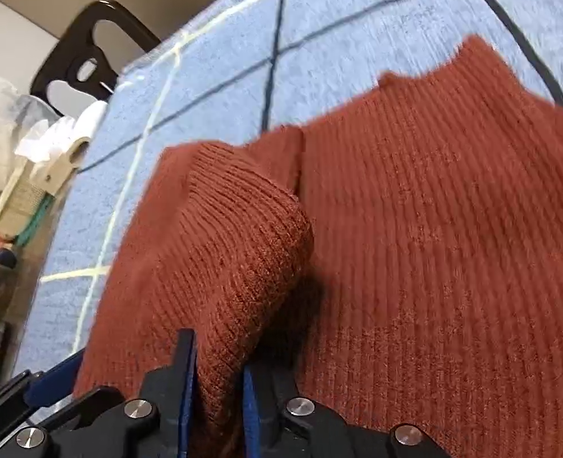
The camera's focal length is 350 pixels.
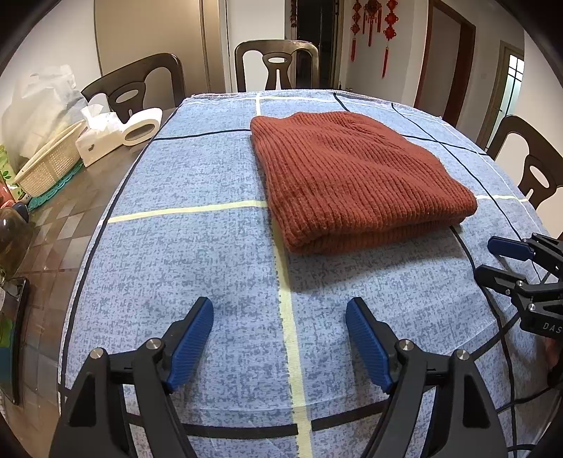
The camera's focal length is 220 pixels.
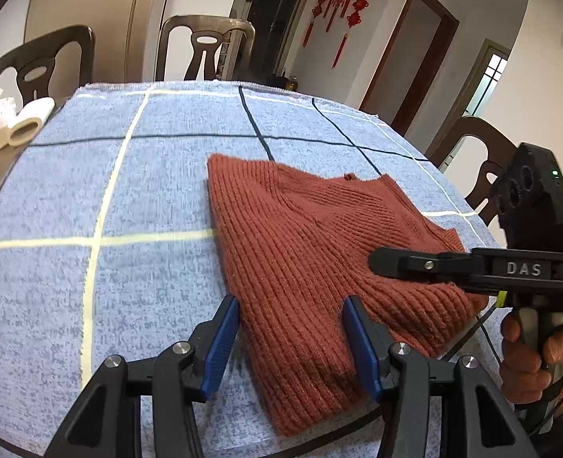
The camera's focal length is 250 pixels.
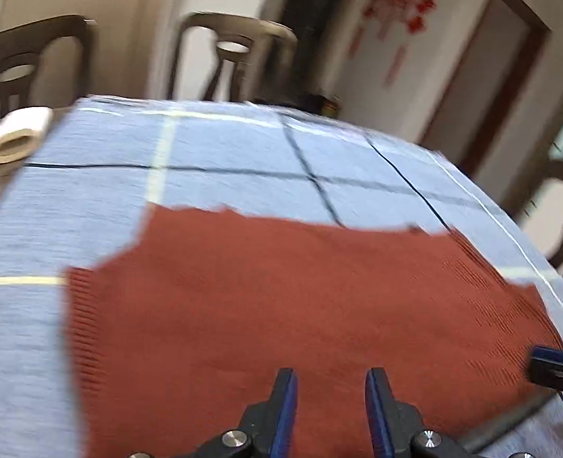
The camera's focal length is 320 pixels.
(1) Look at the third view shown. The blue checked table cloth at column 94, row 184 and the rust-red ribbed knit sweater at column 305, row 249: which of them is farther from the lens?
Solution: The blue checked table cloth.
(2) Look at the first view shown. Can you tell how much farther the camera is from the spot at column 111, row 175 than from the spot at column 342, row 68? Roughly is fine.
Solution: Roughly 149mm.
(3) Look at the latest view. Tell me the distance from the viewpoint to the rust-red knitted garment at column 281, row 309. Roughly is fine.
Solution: Roughly 192mm.
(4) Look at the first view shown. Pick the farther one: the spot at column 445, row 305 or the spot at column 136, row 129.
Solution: The spot at column 136, row 129.
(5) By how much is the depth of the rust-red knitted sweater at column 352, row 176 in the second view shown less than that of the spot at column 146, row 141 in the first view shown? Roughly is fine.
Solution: 192mm.
